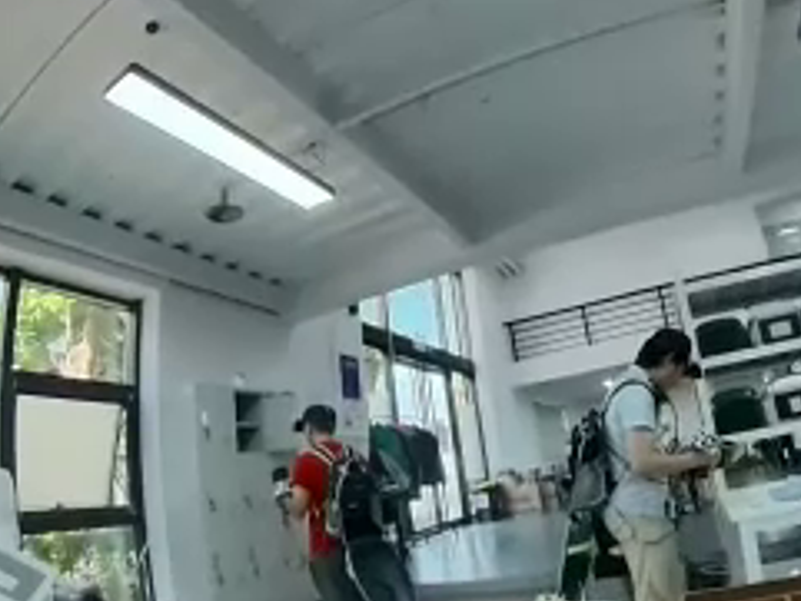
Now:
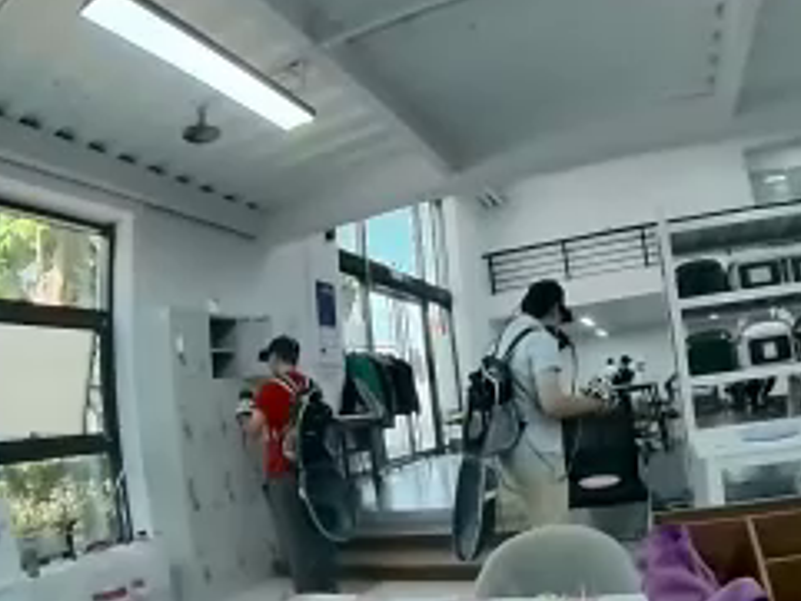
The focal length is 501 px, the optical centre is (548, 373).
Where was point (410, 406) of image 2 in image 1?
[435, 477]
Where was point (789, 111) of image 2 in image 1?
[797, 163]
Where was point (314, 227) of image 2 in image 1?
[337, 301]
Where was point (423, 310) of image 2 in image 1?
[447, 380]
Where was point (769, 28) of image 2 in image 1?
[770, 84]
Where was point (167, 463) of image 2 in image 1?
[191, 537]
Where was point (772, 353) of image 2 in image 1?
[799, 407]
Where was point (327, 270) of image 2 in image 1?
[351, 343]
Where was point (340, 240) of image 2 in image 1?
[363, 314]
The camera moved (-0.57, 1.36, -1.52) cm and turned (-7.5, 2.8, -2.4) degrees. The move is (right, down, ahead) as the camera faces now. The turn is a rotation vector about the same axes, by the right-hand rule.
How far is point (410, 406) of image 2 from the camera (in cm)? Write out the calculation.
Same point in image 1: (435, 477)
Lens distortion: small
Without the rotation = (435, 477) rotated by (7.5, -2.8, 2.4) degrees = (408, 406)
Disparity in x = 408 − 410 = -2 px, too small to triangulate
Estimated depth ≈ 489.8 cm
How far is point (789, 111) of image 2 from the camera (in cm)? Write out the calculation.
Same point in image 1: (797, 163)
Lens distortion: too large to triangulate
Estimated depth ≈ 288.9 cm
